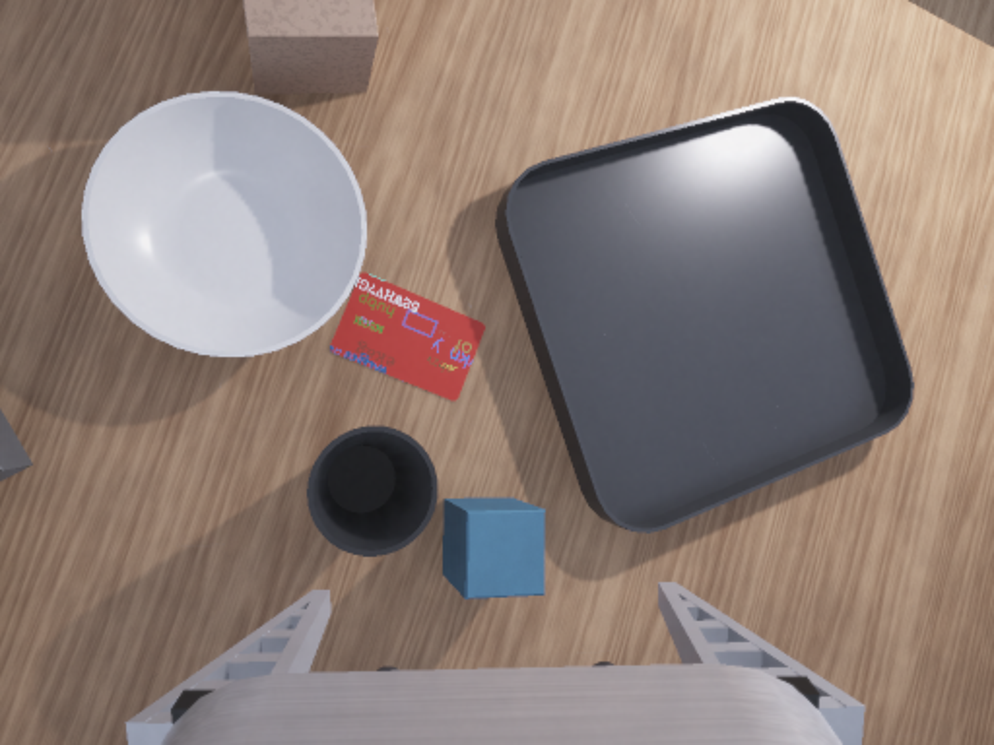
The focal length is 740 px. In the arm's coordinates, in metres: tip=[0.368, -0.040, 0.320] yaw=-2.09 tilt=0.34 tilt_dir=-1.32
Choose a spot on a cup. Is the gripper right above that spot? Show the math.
Cup: at (371, 491)
Going straight down, the gripper lands at: (374, 487)
Gap right in the image ≈ -0.002 m
Gap up in the image ≈ -0.002 m
Image right, in the arm's axes = (cos(yaw), sin(yaw)) = (cos(-2.09), sin(-2.09)) = (-0.496, -0.868)
Image up, in the arm's axes = (-sin(yaw), cos(yaw)) = (0.868, -0.496)
Move = gap right × image right + gap up × image up = -0.002 × (-0.496, -0.868) + (-0.002) × (0.868, -0.496) = (-0.001, 0.003) m
Target = tip + move = (0.368, -0.040) + (-0.001, 0.003) = (0.367, -0.037) m
Length of the move = √((-0.001)² + 0.003²) = 0.003 m
Lined up (within 0.02 m)? 0.003 < 0.02, so yes
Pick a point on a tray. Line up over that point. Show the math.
Tray: at (703, 309)
Going straight down, the gripper lands at: (374, 487)
Gap right in the image ≈ 0.229 m
Gap up in the image ≈ 0.114 m
Image right, in the arm's axes = (cos(yaw), sin(yaw)) = (cos(-2.09), sin(-2.09)) = (-0.496, -0.868)
Image up, in the arm's axes = (-sin(yaw), cos(yaw)) = (0.868, -0.496)
Move = gap right × image right + gap up × image up = 0.229 × (-0.496, -0.868) + 0.114 × (0.868, -0.496) = (-0.015, -0.255) m
Target = tip + move = (0.368, -0.040) + (-0.015, -0.255) = (0.353, -0.295) m
Length of the move = √((-0.015)² + (-0.255)²) = 0.255 m
Lined up before moving (within 0.02 m)? 0.255 ≥ 0.02, so no
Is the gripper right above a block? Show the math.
Block: at (494, 548)
Going straight down, the gripper lands at: (374, 487)
Gap right in the image ≈ 0.058 m
Gap up in the image ≈ -0.029 m
Image right, in the arm's axes = (cos(yaw), sin(yaw)) = (cos(-2.09), sin(-2.09)) = (-0.496, -0.868)
Image up, in the arm's axes = (-sin(yaw), cos(yaw)) = (0.868, -0.496)
Move = gap right × image right + gap up × image up = 0.058 × (-0.496, -0.868) + (-0.029) × (0.868, -0.496) = (-0.054, -0.036) m
Target = tip + move = (0.368, -0.040) + (-0.054, -0.036) = (0.314, -0.076) m
Length of the move = √((-0.054)² + (-0.036)²) = 0.065 m
Lined up (within 0.02 m)? 0.065 ≥ 0.02, so no
